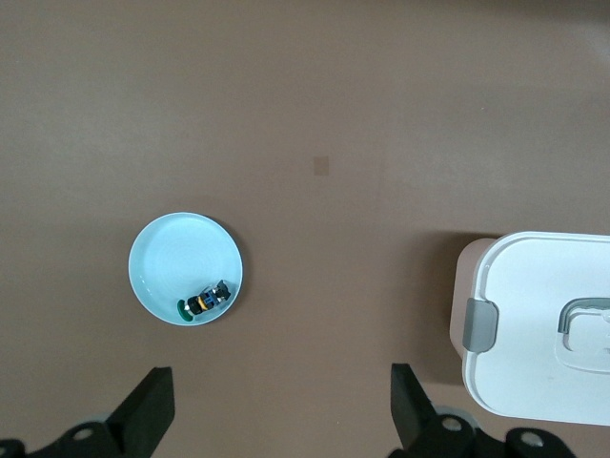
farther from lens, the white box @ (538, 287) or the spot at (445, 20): The spot at (445, 20)
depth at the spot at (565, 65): 56.0 cm
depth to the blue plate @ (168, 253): 60.5 cm
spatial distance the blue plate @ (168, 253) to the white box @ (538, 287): 53.4 cm
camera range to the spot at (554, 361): 45.2 cm
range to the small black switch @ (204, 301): 57.6 cm
